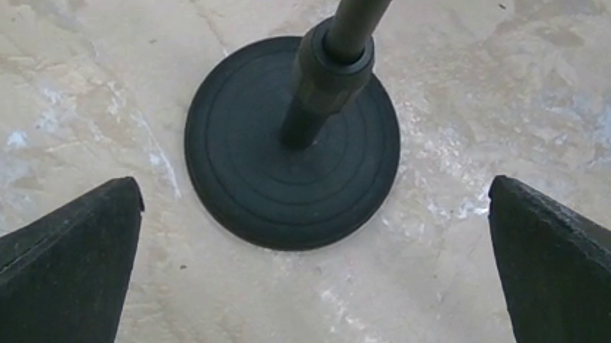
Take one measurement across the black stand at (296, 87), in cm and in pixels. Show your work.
True size ~ 9.4 cm
Edge pixels: (206, 80), (388, 96)
Size in pixels = sqrt((388 - 206)**2 + (96 - 80)**2) = 183 px
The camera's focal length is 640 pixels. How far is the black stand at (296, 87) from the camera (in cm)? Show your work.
Distance = focal length * true size / size in pixels = 640 * 9.4 / 183 = 32.9 cm
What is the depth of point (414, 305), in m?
0.32
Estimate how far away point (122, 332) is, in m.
0.30
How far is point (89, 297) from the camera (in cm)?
11.5
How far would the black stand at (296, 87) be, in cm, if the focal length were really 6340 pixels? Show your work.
Distance = focal length * true size / size in pixels = 6340 * 9.4 / 183 = 325.7 cm
